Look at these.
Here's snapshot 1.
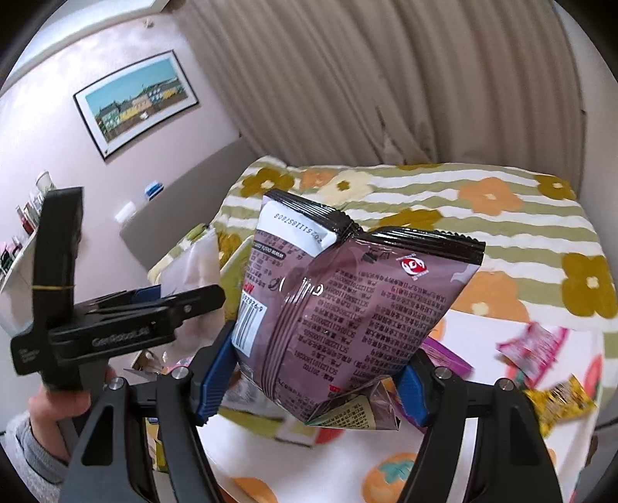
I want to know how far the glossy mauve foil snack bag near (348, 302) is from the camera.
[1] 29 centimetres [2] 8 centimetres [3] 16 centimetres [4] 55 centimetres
[2]
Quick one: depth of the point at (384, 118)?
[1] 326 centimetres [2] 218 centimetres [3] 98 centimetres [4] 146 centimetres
[3]
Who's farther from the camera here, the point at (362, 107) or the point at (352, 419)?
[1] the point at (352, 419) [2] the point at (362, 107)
[2]
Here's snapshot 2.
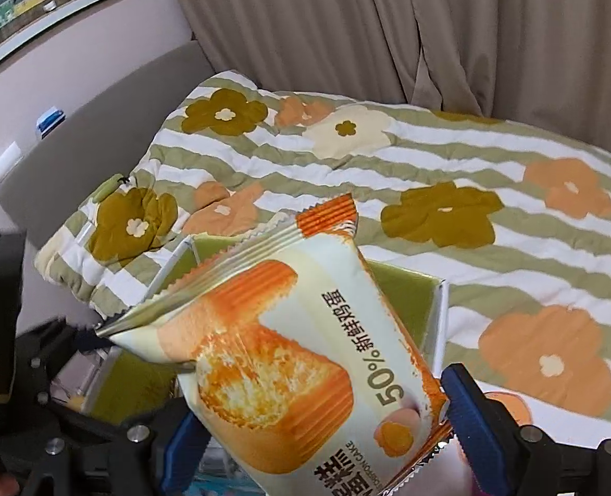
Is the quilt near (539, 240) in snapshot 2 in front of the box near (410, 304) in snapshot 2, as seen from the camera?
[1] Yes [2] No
[2]
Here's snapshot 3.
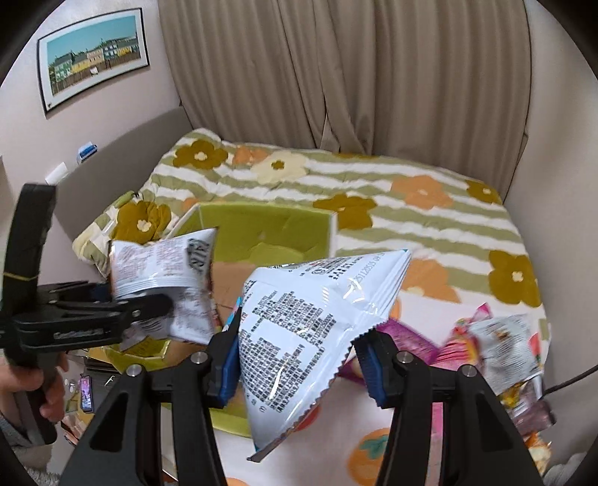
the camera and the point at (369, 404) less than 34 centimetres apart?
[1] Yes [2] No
[1]
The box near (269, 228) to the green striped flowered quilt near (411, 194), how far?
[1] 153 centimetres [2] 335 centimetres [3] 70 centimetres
[3]
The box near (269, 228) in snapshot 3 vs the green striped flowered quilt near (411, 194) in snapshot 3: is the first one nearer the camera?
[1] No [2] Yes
[2]
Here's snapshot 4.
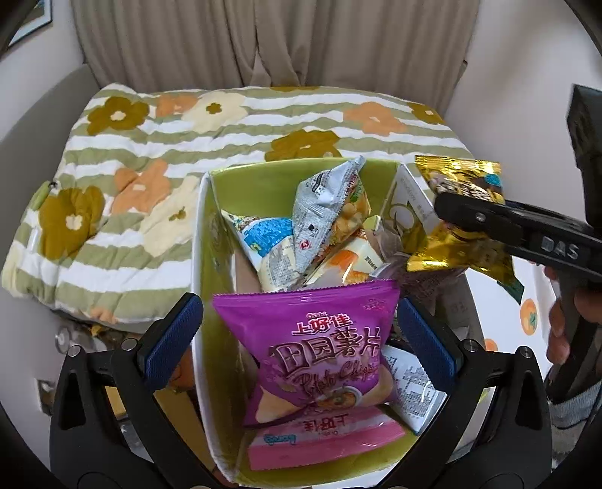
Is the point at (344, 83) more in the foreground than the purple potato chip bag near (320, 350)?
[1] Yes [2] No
[2]
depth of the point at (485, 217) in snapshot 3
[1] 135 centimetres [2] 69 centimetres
[2]
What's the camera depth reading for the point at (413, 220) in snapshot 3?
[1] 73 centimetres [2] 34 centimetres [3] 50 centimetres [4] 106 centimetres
[1]
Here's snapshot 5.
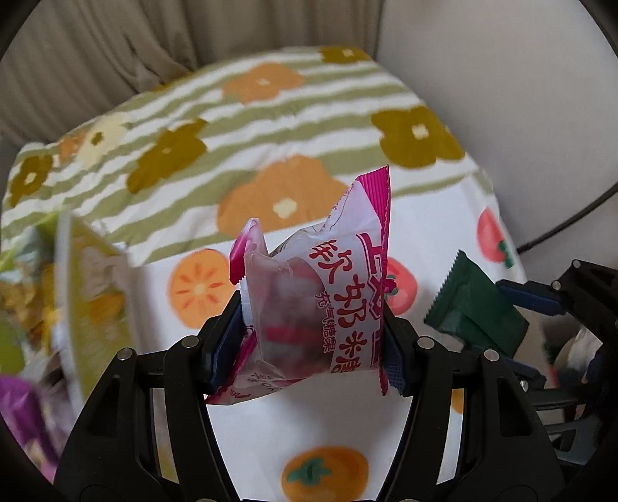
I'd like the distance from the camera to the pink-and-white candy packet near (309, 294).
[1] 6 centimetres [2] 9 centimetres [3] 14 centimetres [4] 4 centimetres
[2]
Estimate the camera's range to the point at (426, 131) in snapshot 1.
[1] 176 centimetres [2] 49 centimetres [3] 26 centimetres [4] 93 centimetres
[4]
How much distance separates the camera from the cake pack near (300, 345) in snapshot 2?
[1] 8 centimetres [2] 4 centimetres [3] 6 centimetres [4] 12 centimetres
[1]
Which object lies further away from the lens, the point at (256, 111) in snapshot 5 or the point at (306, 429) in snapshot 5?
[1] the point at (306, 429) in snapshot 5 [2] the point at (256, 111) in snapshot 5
[2]
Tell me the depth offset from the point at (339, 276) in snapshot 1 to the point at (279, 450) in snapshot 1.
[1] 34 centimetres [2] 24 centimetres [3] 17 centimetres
[3]
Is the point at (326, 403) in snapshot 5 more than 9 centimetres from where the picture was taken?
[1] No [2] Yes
[2]
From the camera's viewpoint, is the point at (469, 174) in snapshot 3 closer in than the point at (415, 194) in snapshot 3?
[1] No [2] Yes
[1]
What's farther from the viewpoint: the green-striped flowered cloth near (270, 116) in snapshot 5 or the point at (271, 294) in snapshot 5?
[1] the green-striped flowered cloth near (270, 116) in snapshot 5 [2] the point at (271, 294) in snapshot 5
[1]
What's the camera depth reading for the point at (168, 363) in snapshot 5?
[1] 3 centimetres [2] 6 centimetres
[2]
